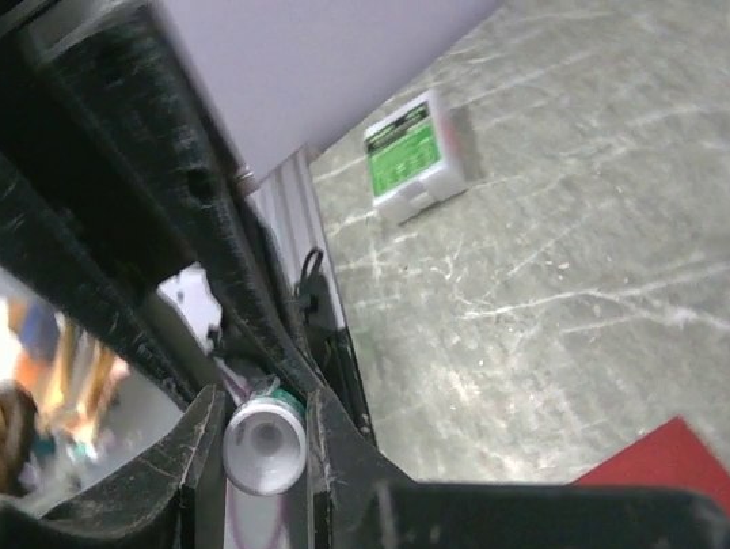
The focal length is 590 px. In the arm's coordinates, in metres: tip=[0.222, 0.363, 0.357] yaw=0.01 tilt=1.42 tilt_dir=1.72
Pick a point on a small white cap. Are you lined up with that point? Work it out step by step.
Small white cap: at (265, 440)
Going straight down, the gripper lands at: (275, 397)
Offset right in the picture ≈ 0.009 m
Offset up in the picture ≈ -0.015 m
Picture right, in the arm's axes = (cos(yaw), sin(yaw)) = (cos(0.01), sin(0.01)) = (1.000, 0.010)
Picture up, in the arm's axes = (-sin(yaw), cos(yaw)) = (-0.010, 1.000)
Move = offset right * picture right + offset up * picture up = 0.009 * (1.000, 0.010) + (-0.015) * (-0.010, 1.000) = (0.009, -0.015) m
New position = tip + move = (0.222, 0.363) + (0.009, -0.015) = (0.231, 0.348) m
Distance to move = sqrt(0.009^2 + (-0.015)^2) = 0.017 m
Lined up (within 0.02 m)? 0.017 < 0.02, so yes
